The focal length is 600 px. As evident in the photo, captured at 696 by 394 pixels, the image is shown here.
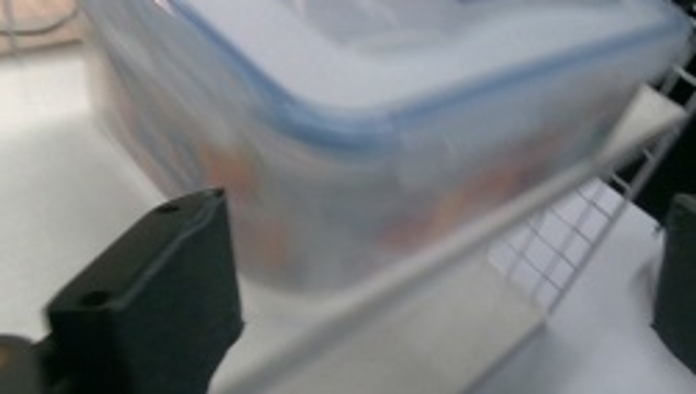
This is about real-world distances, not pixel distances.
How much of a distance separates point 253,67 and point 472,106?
0.173 ft

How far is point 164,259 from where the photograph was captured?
8.6 centimetres

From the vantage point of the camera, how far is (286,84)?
0.130m

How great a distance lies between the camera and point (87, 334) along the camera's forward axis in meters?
0.075

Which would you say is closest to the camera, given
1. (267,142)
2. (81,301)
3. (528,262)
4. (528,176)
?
(81,301)

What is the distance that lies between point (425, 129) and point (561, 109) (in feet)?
0.223

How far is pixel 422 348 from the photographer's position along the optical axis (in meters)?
0.400

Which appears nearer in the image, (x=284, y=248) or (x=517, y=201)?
(x=284, y=248)

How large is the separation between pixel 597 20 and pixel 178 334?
6.96 inches

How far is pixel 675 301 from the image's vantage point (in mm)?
105

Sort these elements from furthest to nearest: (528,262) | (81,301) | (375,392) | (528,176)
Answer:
(528,262)
(375,392)
(528,176)
(81,301)

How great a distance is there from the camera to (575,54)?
0.179 meters

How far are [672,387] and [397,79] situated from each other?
41.7 cm

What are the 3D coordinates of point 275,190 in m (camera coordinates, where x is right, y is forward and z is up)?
(-0.016, 0.143, 0.001)

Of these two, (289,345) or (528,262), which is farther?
(528,262)

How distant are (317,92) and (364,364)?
0.283m

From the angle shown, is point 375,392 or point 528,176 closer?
point 528,176

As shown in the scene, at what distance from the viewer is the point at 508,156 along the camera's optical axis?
18.4 cm

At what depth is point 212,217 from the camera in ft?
0.329

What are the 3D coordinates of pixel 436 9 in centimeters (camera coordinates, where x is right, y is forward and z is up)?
(2.6, 17.8, 5.4)

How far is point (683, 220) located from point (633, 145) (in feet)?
0.667

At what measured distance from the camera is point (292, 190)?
0.457 feet

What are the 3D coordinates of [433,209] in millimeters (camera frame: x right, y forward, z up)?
(26, 177, -4)
